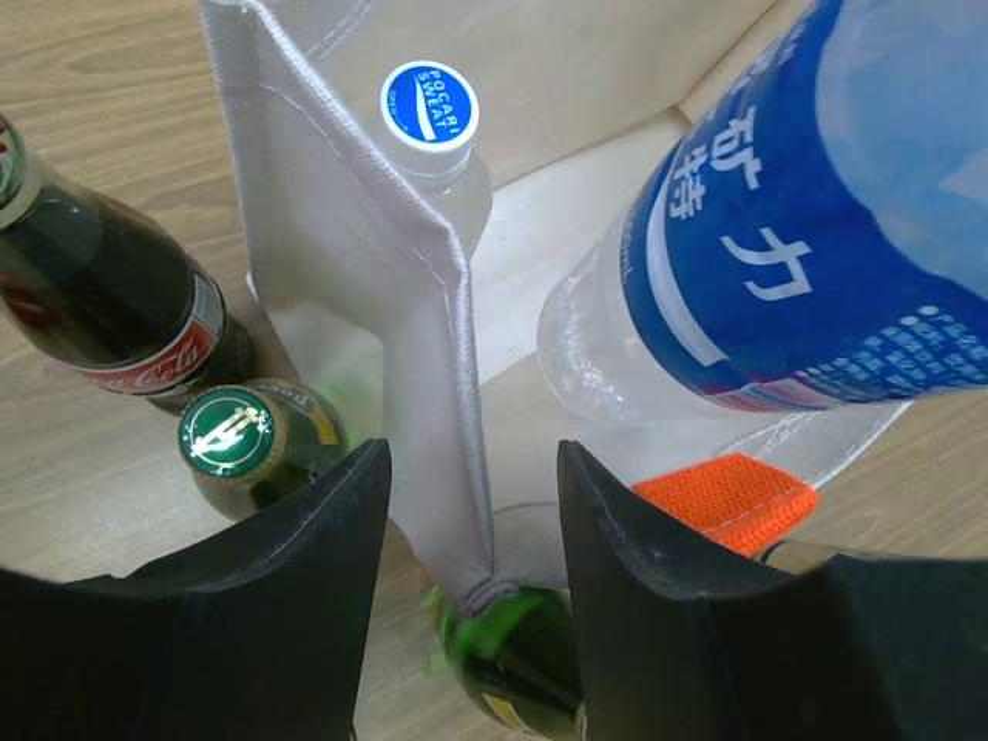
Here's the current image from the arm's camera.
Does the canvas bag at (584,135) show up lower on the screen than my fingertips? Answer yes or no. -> no
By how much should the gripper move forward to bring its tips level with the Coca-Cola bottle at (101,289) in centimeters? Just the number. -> 4.5
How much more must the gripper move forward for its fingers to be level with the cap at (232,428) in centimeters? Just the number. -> 1.3
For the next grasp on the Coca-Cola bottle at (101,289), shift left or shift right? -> left
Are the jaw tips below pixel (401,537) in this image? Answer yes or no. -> no
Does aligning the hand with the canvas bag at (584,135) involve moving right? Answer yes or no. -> yes
